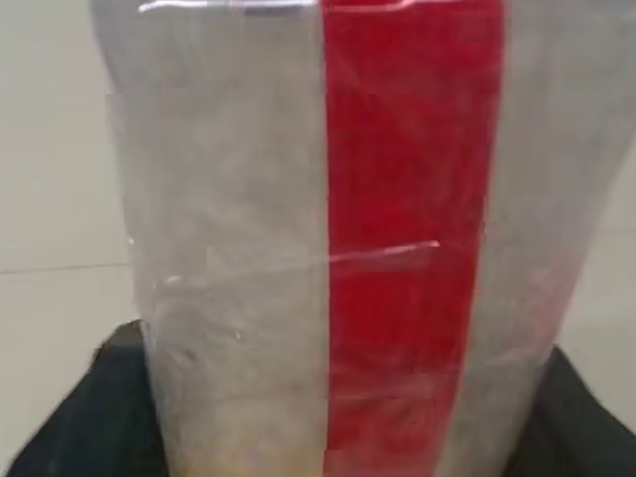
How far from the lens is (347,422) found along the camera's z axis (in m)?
0.061

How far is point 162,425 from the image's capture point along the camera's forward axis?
0.218 ft

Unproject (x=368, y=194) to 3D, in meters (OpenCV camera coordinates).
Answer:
(0.004, -0.004, 0.056)

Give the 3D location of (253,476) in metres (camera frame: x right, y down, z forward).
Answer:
(-0.007, 0.025, 0.064)

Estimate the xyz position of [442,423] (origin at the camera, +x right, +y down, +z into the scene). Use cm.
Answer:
(1.2, 1.8, 6.3)

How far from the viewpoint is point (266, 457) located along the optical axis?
0.063m

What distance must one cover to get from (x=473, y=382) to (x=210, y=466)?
2.8 cm

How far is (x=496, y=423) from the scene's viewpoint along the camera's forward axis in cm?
6.5

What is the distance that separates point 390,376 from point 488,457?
0.053 feet

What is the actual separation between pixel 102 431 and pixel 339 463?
0.079 feet

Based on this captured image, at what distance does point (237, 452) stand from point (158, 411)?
0.010m

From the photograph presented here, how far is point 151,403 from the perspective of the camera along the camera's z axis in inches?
2.60

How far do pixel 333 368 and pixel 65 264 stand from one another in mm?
180

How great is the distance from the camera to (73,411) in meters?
0.062

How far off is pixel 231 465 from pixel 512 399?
0.097 ft

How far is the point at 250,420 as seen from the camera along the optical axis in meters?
0.062

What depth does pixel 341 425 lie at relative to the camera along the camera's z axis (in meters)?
0.061

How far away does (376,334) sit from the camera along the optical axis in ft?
0.192
